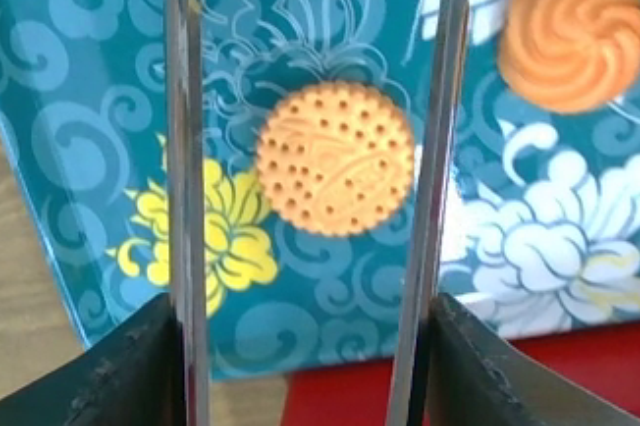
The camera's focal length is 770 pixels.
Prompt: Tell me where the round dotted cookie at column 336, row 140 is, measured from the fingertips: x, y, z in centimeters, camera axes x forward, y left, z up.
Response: [7.6, -0.9, 4.1]

